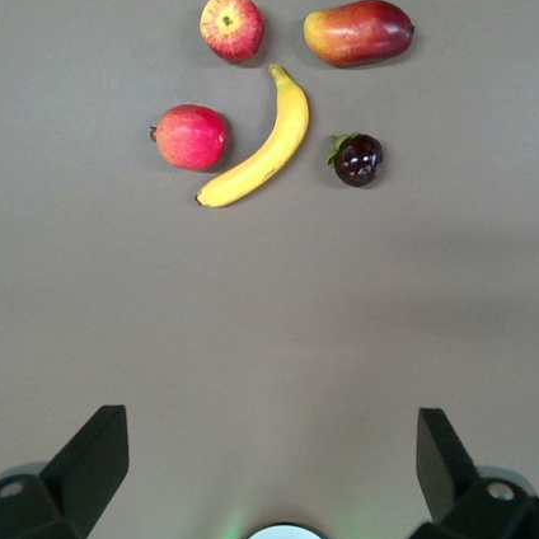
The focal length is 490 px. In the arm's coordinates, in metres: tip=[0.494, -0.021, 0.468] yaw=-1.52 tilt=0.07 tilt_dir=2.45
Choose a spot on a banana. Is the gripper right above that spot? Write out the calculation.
Banana: pixel (245, 177)
Going straight down, the gripper lands at: (311, 244)
Gap right in the image ≈ -0.076 m
Gap up in the image ≈ 0.087 m
Image right, in the arm's axes = (cos(yaw), sin(yaw)) = (cos(-1.52), sin(-1.52)) = (0.051, -0.999)
Image up, in the arm's axes = (-sin(yaw), cos(yaw)) = (0.999, 0.051)
Move = gap right × image right + gap up × image up = -0.076 × (0.051, -0.999) + 0.087 × (0.999, 0.051) = (0.083, 0.080) m
New position = tip + move = (0.494, -0.021) + (0.083, 0.080) = (0.577, 0.059) m
Distance to move = √(0.083² + 0.080²) = 0.115 m
Lined up (within 0.02 m)? 0.115 ≥ 0.02, so no
